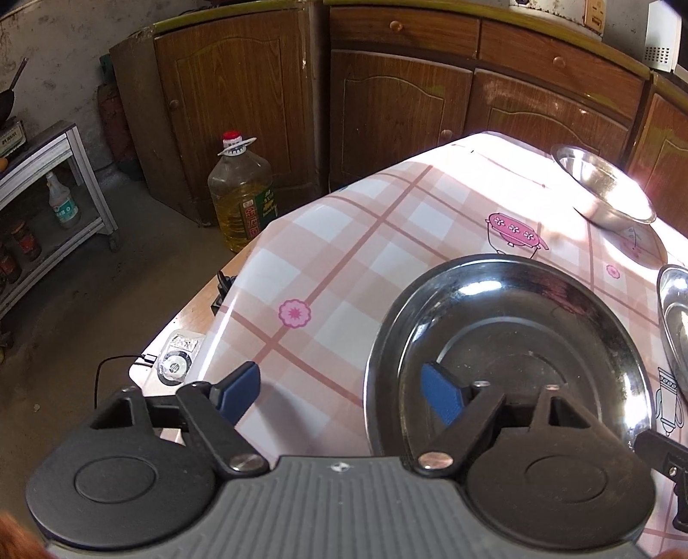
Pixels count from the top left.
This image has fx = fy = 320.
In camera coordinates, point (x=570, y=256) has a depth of 0.26 meters.
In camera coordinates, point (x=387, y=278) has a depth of 0.22 meters.
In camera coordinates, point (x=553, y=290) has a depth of 0.20 meters.
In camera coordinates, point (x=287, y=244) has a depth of 0.22 meters.
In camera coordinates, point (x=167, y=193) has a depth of 1.01 meters.
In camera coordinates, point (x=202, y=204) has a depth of 0.93 meters.
